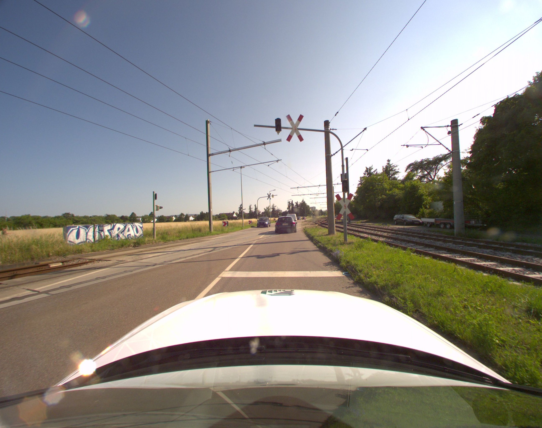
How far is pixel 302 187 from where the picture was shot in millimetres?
41304

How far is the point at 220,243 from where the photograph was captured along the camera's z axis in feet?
37.5

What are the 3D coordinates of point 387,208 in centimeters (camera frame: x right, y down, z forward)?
(2286, -80, 4100)

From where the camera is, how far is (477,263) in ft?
19.7

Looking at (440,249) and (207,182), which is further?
(207,182)

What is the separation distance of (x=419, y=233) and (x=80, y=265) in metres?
19.2

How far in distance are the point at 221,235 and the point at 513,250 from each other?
16172 millimetres

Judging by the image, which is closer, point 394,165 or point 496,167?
point 496,167

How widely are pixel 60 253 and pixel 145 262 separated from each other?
5.52 m

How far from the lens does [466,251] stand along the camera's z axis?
7.30 metres

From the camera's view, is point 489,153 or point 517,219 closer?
point 517,219

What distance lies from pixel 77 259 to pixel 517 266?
14746 millimetres

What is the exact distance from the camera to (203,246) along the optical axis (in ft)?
34.0

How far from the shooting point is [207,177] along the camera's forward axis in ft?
62.2

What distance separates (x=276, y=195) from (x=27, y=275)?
110 feet

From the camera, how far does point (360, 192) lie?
44162 millimetres

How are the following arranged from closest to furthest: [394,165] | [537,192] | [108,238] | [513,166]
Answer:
[108,238], [537,192], [513,166], [394,165]

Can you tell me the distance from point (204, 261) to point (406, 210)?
34.8m

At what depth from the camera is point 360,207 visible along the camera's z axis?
46094mm

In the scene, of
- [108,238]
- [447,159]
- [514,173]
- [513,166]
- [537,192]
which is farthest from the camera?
[447,159]

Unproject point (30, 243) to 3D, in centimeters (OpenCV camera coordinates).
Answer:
(-992, 124, 824)

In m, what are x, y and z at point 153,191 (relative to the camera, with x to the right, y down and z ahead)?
(-7.87, -1.34, 13.19)

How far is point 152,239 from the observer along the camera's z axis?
1310 centimetres
